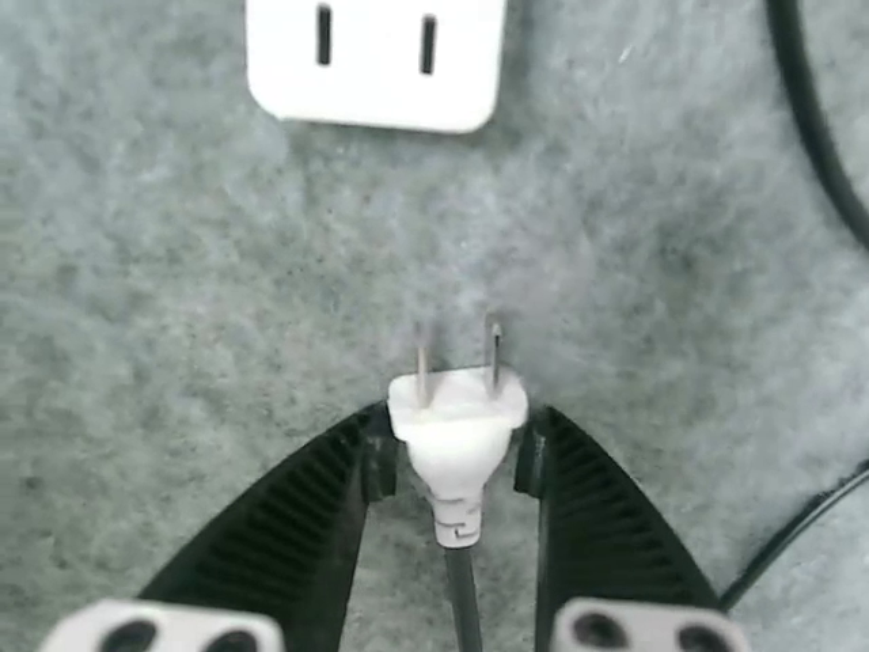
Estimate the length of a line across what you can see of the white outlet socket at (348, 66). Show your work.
Real size: about 3.1 cm
Edges: (246, 66), (500, 66)
Size in pixels = 500 - 246 = 254 px
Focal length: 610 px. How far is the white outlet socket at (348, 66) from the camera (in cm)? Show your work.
Depth = focal length * real size / size in pixels = 610 * 3.1 / 254 = 7.4 cm
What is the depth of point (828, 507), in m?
0.138
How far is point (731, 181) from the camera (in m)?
0.106
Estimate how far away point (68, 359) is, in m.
0.108
